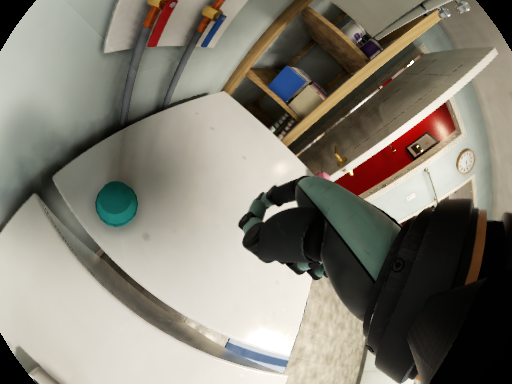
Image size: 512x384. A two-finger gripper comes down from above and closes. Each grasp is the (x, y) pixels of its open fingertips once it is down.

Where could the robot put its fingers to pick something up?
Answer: [[89, 213], [144, 200]]

